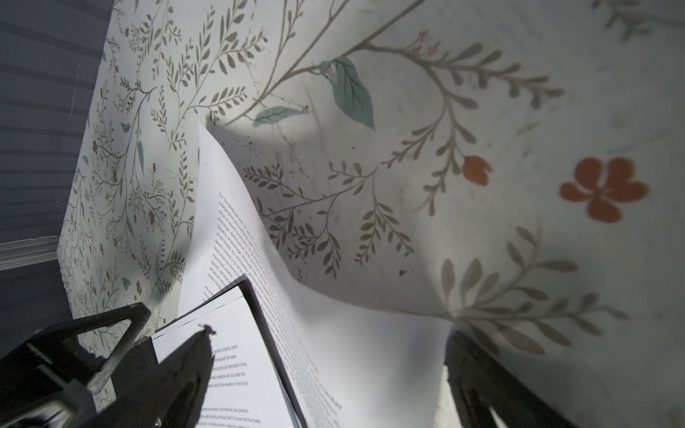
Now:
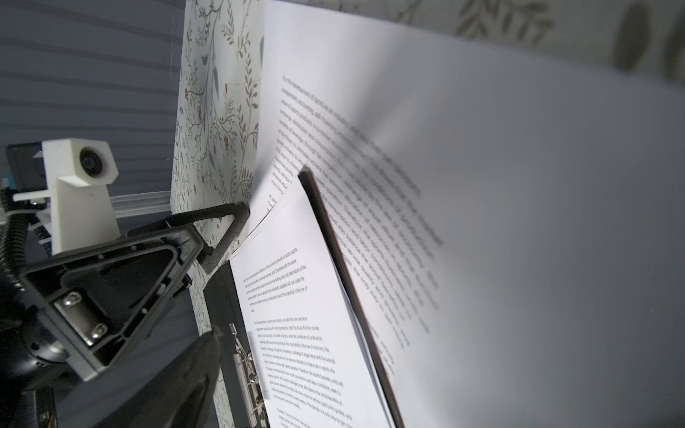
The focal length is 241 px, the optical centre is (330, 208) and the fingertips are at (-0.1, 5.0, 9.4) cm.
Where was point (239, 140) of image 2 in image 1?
[169, 222]
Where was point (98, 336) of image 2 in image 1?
out of view
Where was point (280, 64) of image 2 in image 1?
[216, 181]
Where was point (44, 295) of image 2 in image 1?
out of view
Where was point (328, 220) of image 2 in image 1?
[268, 329]
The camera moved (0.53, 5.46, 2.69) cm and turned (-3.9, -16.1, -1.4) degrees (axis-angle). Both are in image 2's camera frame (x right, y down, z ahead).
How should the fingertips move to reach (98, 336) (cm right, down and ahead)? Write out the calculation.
Match in image 1: out of view, so can't triangulate
Estimated depth ~ 12.9 cm
Right of the camera ~ -12.4 cm
Down from the camera ~ 6.4 cm
Offset = (right, down, depth) - fingertips = (-12.4, 6.4, 12.9) - (-0.1, 5.0, 9.4) = (-12.3, 1.4, 3.5) cm
If I closed now, would that point be between the fingertips? no
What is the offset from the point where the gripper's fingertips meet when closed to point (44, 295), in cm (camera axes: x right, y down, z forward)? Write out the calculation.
Match in image 1: out of view, so can't triangulate
Estimated depth ~ 12.2 cm
Right of the camera ~ -14.5 cm
Down from the camera ~ 4.1 cm
Offset = (right, down, depth) - fingertips = (-14.5, 4.1, 12.2) - (-0.1, 5.0, 9.4) = (-14.4, -0.9, 2.8) cm
If I closed now, would that point be between the fingertips? no
